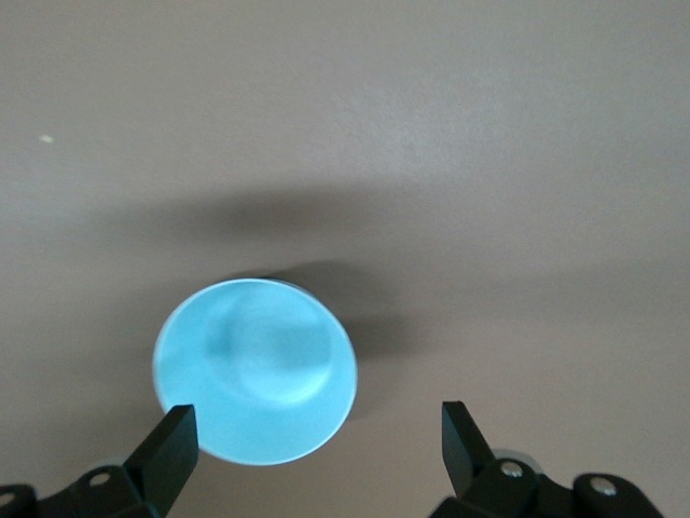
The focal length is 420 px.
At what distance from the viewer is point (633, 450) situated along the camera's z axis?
312 millimetres

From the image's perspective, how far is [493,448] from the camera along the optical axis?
313mm

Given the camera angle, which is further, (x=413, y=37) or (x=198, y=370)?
(x=198, y=370)

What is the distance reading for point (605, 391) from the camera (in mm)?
303

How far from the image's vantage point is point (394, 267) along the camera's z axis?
28.7 centimetres

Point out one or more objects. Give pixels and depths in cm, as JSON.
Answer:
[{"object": "blue bowl", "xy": [256, 373], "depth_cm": 30.1}]

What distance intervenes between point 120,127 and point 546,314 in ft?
1.034

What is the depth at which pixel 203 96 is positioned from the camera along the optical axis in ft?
0.875

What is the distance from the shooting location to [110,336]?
11.76 inches

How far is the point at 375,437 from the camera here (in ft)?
1.026

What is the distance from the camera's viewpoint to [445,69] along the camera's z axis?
0.262m

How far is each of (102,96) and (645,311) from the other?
0.395 meters

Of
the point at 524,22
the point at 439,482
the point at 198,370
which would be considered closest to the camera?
the point at 524,22

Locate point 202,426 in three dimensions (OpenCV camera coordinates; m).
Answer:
(-0.096, 0.110, 0.274)

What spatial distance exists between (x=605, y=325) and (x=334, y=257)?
0.198 meters

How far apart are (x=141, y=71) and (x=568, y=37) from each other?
0.886 ft

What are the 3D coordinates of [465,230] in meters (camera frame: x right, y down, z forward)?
(0.079, -0.020, 0.282)

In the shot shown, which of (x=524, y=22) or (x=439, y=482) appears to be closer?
(x=524, y=22)
